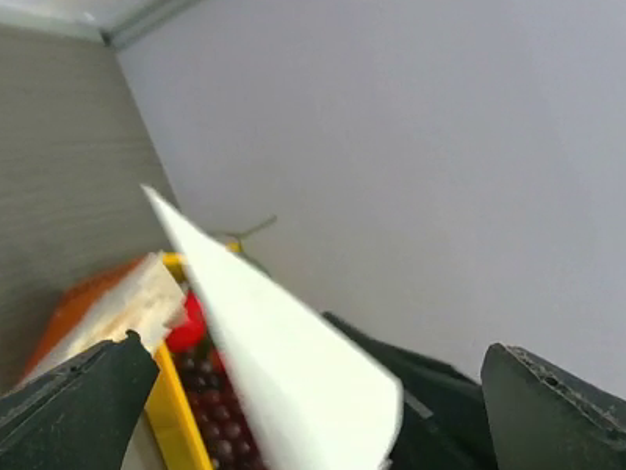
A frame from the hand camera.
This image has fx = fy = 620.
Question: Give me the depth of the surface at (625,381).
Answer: 75.3 centimeters.

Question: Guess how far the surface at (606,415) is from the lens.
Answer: 9.2 centimeters.

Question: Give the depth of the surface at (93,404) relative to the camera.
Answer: 11.8 centimeters.

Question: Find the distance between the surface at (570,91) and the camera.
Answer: 73.2 centimeters.

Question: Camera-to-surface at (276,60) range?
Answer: 84.9 centimeters.

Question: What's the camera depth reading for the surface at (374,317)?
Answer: 85.0 centimeters.

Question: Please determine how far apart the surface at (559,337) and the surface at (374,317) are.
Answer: 24.4 centimeters.

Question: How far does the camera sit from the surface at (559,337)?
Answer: 77.2 centimeters.

